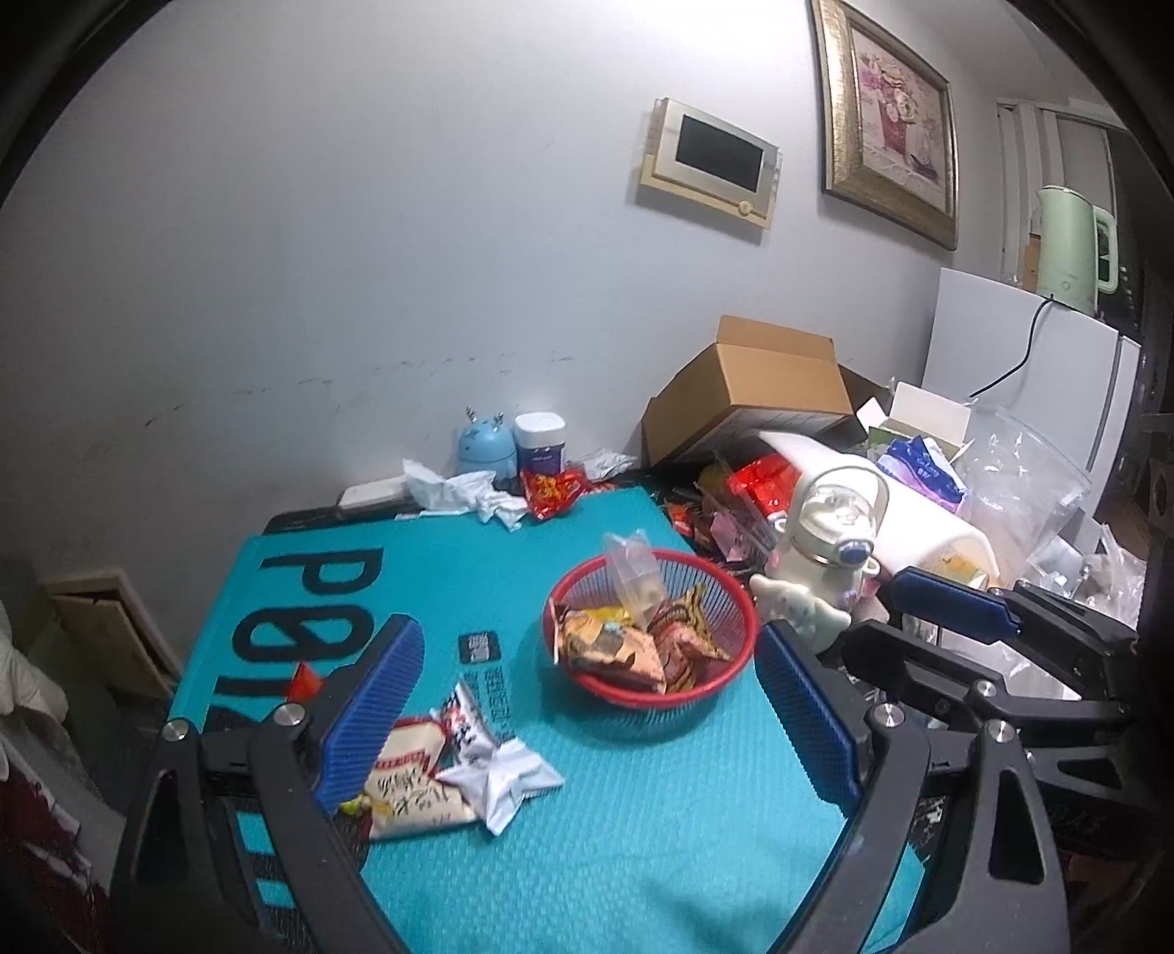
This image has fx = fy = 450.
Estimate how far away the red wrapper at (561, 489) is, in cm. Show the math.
Actual span ~ 8.5 cm
Edge pixels: (525, 497), (589, 483)
Span in the image = sqrt((589 - 525)**2 + (497 - 483)**2) = 66 px
Distance = focal length * actual span / span in the image = 450 * 8.5 / 66 = 58.0 cm
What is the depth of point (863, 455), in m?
0.614
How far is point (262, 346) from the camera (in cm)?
48.6
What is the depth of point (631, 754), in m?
0.309
